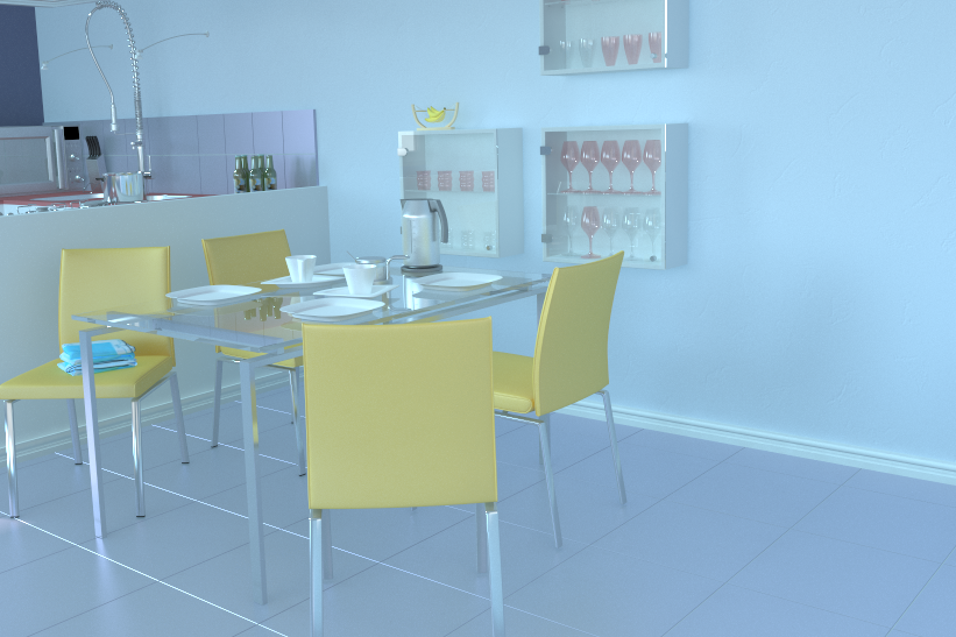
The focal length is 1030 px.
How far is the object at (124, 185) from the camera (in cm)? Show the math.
Endpoints: (98, 181), (150, 178)
True size ~ 19.6 cm
Apparent size = sqrt((150 - 98)**2 + (181 - 178)**2) = 52 px
Distance = focal length * true size / apparent size = 1030 * 19.6 / 52 = 388.2 cm
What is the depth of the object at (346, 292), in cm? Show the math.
Endpoints: (313, 293), (398, 289)
True size ~ 23.0 cm
Apparent size = sqrt((398 - 313)**2 + (293 - 289)**2) = 85 px
Distance = focal length * true size / apparent size = 1030 * 23.0 / 85 = 278.7 cm
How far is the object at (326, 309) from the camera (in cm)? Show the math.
Endpoints: (281, 308), (381, 308)
True size ~ 24.6 cm
Apparent size = 381 - 281 = 100 px
Distance = focal length * true size / apparent size = 1030 * 24.6 / 100 = 253.4 cm
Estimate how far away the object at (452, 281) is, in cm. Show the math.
Endpoints: (413, 281), (498, 280)
True size ~ 24.1 cm
Apparent size = sqrt((498 - 413)**2 + (281 - 280)**2) = 85 px
Distance = focal length * true size / apparent size = 1030 * 24.1 / 85 = 292.0 cm
